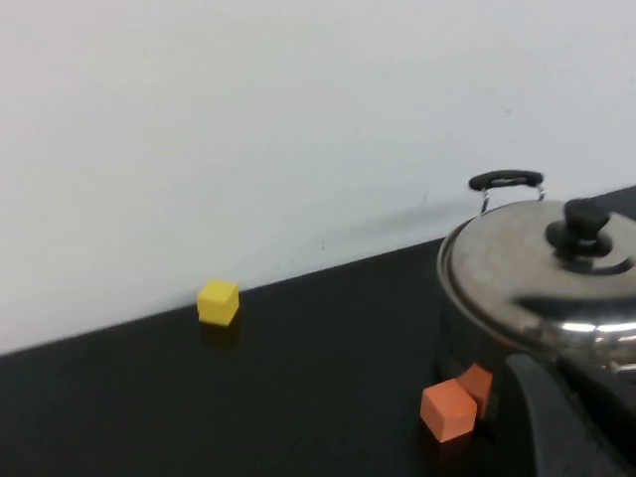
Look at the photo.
Query: What depth does the camera see the point at (166, 321) at, in m? Format: JSON
Result: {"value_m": 0.693}
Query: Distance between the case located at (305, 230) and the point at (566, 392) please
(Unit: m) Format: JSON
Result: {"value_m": null}
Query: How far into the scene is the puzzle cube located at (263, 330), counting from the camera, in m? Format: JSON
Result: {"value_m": null}
Query: Is there an orange cube in this image? Format: JSON
Result: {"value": true}
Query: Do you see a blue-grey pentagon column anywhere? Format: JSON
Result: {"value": false}
Query: What's the distance to the point at (106, 159) from the camera position, in m? Format: JSON
Result: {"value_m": 0.599}
